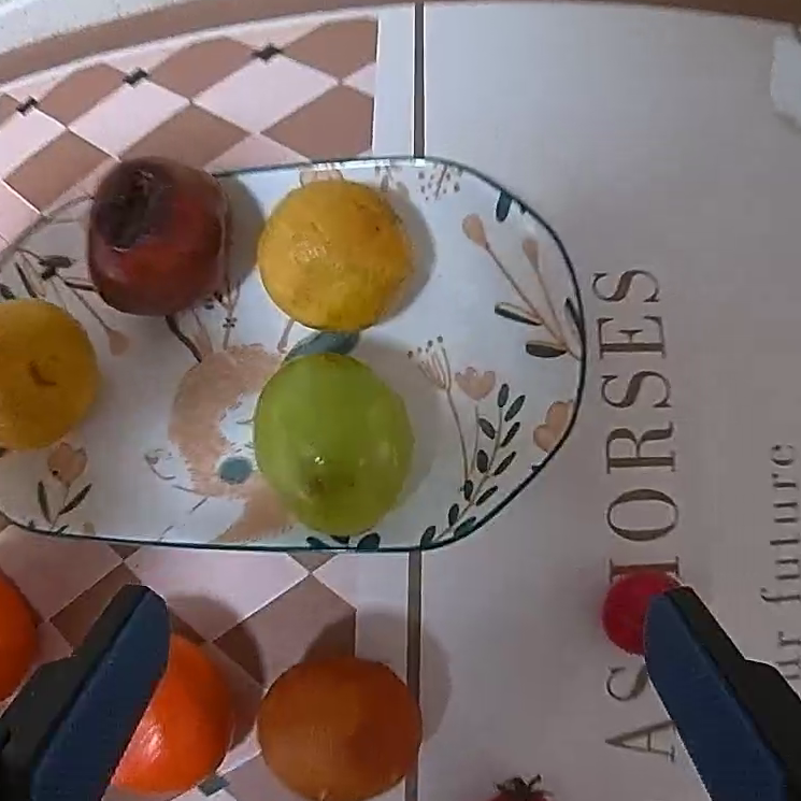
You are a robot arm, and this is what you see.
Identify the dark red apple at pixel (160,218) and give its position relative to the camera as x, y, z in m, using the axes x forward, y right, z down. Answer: [0.225, -0.089, -0.071]
